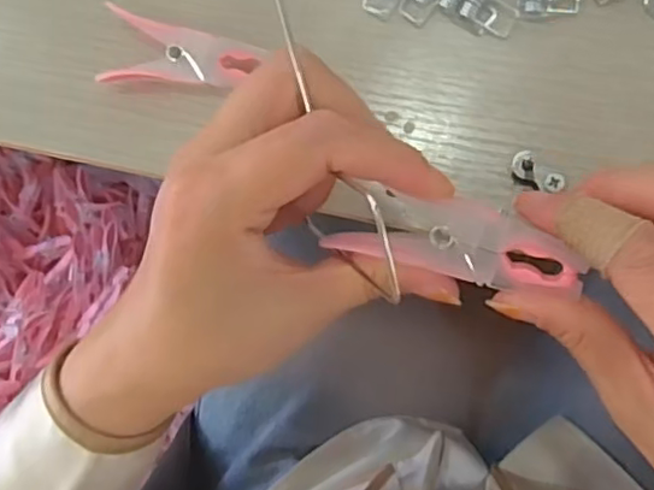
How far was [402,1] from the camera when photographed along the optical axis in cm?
30.7

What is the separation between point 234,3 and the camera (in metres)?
0.323

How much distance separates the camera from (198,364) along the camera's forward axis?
23.5cm

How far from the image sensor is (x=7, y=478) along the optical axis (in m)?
0.275

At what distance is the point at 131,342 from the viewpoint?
0.241 meters

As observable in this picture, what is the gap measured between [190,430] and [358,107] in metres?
0.369

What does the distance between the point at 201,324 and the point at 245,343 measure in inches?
0.60

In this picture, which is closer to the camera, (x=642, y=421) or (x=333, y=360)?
(x=642, y=421)

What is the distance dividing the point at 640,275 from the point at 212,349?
0.130 meters

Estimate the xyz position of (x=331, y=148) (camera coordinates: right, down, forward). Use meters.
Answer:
(0.001, -0.027, 0.198)

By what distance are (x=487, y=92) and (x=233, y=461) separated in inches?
12.31

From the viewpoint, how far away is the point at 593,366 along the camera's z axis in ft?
0.704

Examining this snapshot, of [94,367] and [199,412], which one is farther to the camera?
[199,412]

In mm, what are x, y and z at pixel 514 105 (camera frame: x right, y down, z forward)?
(79, -58, 298)

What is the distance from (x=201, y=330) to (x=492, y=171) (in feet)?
0.461

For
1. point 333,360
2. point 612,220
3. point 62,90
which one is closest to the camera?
point 612,220

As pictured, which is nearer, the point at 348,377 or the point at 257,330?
the point at 257,330

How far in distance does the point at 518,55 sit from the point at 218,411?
328 mm

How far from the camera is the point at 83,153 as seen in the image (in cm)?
33.2

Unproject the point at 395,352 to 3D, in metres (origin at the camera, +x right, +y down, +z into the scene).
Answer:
(0.049, 0.076, 0.506)

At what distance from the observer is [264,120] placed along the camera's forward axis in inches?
8.41

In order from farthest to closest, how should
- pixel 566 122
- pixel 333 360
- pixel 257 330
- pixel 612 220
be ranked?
pixel 333 360 → pixel 566 122 → pixel 257 330 → pixel 612 220

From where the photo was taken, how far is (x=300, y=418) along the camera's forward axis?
47.9cm
